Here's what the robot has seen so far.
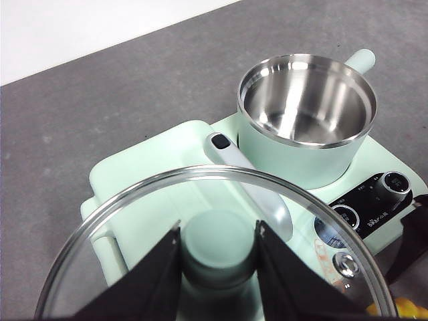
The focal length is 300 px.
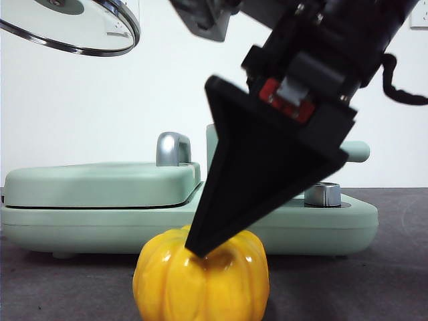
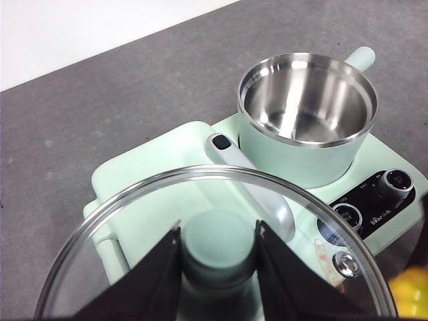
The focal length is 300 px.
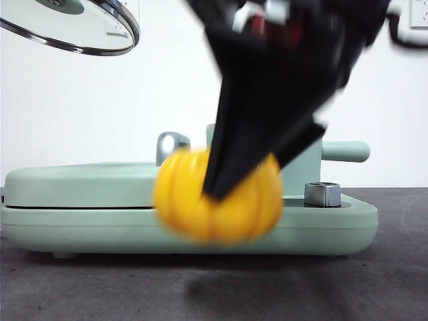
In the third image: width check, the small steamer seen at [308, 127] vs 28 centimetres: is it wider No
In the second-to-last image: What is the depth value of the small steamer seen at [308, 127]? 41.6 centimetres
